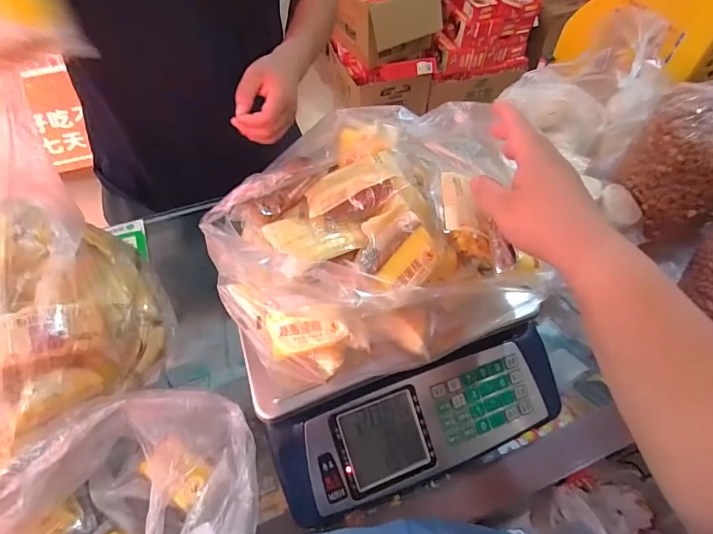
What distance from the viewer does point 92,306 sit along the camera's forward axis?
19.31 inches

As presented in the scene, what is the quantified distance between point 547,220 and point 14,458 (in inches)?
20.09

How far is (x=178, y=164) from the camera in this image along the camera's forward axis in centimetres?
72.0

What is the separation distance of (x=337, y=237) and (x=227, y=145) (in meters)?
0.41

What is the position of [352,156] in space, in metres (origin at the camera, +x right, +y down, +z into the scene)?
(-0.003, -0.122, 0.472)

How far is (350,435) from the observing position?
18.57 inches

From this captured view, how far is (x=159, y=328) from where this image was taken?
563 millimetres

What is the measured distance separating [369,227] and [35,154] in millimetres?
435

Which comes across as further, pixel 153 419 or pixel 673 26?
pixel 673 26

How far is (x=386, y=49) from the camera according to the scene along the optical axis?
1835 millimetres

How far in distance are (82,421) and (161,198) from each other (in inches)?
17.04

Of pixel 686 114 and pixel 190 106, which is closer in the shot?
pixel 686 114

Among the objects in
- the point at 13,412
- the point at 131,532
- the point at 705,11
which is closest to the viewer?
the point at 13,412

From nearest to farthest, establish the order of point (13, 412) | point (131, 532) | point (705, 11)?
point (13, 412) → point (131, 532) → point (705, 11)

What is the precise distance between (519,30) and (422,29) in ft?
1.64

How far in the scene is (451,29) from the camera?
77.09 inches

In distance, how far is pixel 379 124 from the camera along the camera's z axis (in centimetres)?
44.3

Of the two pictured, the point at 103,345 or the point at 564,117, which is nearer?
the point at 103,345

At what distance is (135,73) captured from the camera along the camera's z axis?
0.63 meters

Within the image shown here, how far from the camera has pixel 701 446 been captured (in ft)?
0.84

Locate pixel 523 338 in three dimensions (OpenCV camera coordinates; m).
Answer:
(0.206, 0.088, 0.512)

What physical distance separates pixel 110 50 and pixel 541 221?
2.006 feet

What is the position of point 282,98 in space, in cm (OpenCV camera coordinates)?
(-10.3, -23.6, 60.5)
